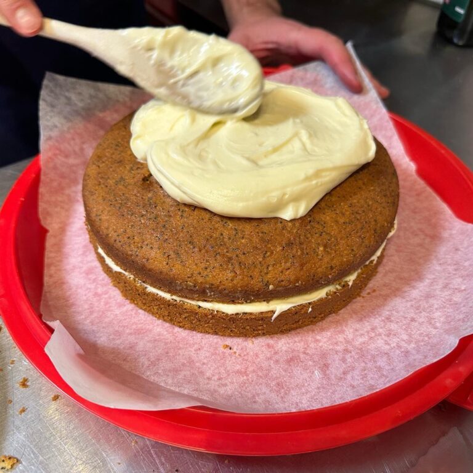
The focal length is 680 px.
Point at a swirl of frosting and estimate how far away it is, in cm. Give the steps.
Position in the image: (254, 153)
Opposite edges: (136, 155), (374, 148)
Size in the image = √((374 - 136)² + (155 - 148)²) = 238 px
Real size ≈ 15.9 cm
Depth = focal length × real size / size in the image = 680 × 15.9 / 238 = 45.4 cm
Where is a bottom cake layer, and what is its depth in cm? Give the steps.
Position in the image: (236, 319)
Opposite edges: (123, 295), (355, 297)
Size in the image = √((355 - 123)² + (297 - 295)²) = 232 px
Real size ≈ 15.7 cm
Depth = focal length × real size / size in the image = 680 × 15.7 / 232 = 46.0 cm
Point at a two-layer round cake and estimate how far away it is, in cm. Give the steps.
Position in the image: (241, 213)
Opposite edges: (88, 220), (396, 203)
Size in the image = √((396 - 88)² + (220 - 203)²) = 308 px
Real size ≈ 20.3 cm
Depth = focal length × real size / size in the image = 680 × 20.3 / 308 = 44.8 cm
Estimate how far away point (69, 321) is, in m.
0.468
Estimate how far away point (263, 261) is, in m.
0.428
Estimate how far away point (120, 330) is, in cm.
46.5
